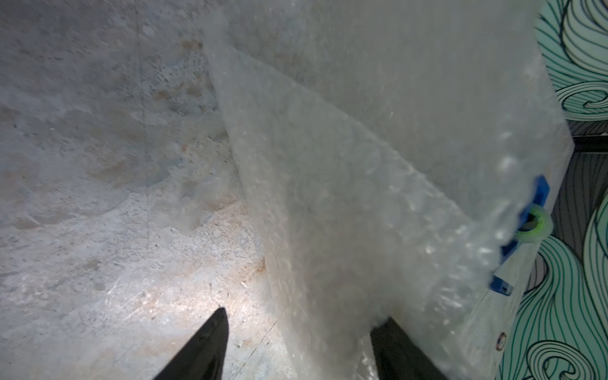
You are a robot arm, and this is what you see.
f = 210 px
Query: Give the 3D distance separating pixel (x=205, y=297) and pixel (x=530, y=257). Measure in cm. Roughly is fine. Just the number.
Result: 73
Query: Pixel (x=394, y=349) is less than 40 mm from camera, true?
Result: No.
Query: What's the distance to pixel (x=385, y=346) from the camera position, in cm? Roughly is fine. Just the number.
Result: 8
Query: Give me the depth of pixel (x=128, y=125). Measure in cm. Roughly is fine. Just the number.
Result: 12
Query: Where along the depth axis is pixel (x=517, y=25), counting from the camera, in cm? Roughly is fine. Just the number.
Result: 31
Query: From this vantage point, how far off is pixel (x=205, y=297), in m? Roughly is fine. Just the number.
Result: 0.16
